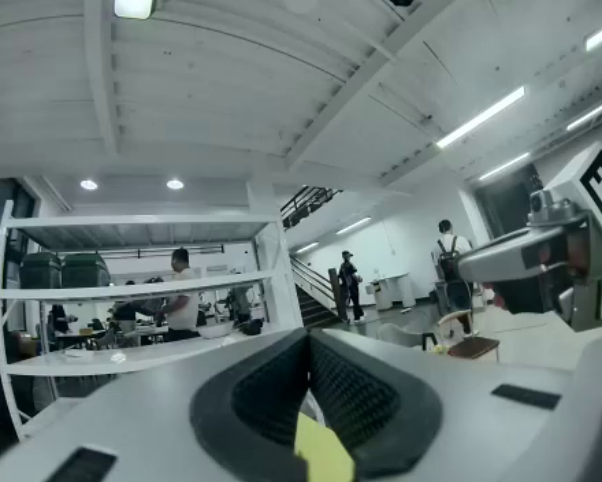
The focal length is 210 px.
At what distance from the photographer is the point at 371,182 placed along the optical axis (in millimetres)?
3514

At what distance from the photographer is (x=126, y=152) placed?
5.117ft

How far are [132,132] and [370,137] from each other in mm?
2723

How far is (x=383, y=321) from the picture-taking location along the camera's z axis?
155.89 inches

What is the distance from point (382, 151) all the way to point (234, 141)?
2109mm

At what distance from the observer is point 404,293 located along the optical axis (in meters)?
4.365

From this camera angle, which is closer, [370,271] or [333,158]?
[333,158]

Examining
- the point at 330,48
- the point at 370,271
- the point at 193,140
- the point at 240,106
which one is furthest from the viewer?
the point at 370,271

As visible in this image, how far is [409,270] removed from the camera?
14.615 feet

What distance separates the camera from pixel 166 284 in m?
1.087

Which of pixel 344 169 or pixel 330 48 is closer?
pixel 330 48

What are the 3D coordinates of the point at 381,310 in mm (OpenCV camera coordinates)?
(1980, 1731, 4847)

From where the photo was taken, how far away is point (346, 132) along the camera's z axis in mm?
2274

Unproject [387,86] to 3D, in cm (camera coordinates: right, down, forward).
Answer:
(86.6, -151.8, 165.6)

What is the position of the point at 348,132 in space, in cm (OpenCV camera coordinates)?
(57.4, -131.5, 228.0)

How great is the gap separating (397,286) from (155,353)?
4.816m

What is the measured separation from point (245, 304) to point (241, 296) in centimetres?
18.8

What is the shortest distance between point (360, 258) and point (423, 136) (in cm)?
359.5

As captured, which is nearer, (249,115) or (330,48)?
(330,48)

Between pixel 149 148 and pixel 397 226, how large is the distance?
4.884 meters

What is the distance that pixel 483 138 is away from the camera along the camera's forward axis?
271.6 centimetres

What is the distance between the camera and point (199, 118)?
5.372ft

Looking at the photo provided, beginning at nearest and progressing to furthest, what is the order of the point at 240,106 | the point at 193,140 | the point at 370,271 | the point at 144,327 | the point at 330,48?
the point at 330,48 < the point at 240,106 < the point at 193,140 < the point at 144,327 < the point at 370,271
